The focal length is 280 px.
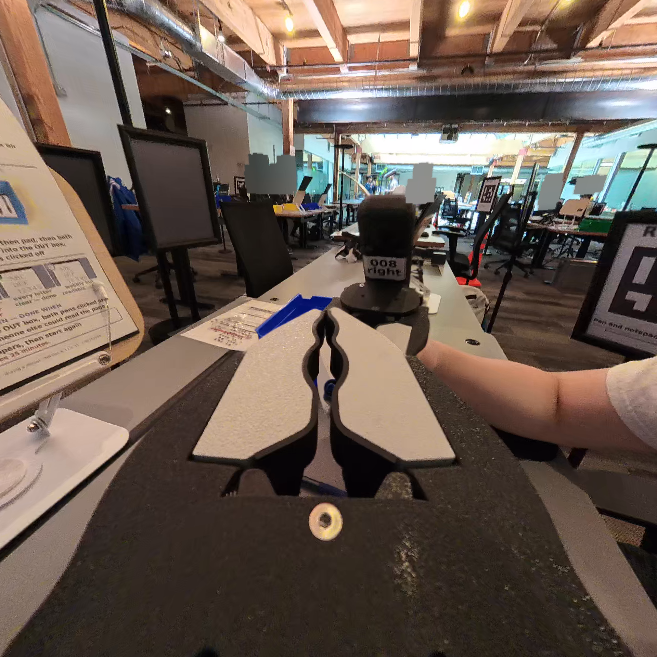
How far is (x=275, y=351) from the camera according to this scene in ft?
0.32

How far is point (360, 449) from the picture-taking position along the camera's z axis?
68 mm

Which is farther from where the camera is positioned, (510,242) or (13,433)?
(510,242)

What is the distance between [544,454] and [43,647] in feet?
1.62

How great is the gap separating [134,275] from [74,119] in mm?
2468

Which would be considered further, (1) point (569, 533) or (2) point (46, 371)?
(1) point (569, 533)

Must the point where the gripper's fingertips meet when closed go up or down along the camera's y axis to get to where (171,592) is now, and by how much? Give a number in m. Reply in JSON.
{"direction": "down", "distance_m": 0.047}

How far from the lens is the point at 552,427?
14.17 inches

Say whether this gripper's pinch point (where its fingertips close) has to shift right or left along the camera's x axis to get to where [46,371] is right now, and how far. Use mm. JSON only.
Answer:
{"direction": "left", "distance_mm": 275}

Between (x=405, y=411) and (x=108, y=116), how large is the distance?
6.03 meters

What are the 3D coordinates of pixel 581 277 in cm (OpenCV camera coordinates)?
(315.3, -63.8, 343.9)

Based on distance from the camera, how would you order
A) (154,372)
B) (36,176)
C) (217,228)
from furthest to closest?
1. (217,228)
2. (154,372)
3. (36,176)

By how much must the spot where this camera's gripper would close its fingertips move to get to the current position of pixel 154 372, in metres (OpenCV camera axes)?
(-0.327, 0.091, 0.374)

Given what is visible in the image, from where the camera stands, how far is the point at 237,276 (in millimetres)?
3647

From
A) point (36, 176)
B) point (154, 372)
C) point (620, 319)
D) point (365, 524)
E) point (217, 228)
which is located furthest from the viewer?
point (217, 228)

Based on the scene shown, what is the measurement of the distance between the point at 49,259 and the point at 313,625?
40.0 centimetres

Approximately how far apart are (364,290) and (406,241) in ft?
0.20

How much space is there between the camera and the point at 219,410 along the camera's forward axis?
7.5cm

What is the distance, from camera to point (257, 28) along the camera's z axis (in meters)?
4.27

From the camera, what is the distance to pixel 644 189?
4.70 meters

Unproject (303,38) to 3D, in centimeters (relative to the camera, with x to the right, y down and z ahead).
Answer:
(-43.2, -491.5, 467.1)

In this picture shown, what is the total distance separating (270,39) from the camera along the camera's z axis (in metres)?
4.62

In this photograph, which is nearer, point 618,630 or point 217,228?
point 618,630

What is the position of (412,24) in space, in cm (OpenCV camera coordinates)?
(110.8, -401.3, 363.4)

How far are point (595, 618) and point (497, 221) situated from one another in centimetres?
573.0

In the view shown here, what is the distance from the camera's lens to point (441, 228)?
2.73 m

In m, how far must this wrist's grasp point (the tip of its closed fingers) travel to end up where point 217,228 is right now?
0.98
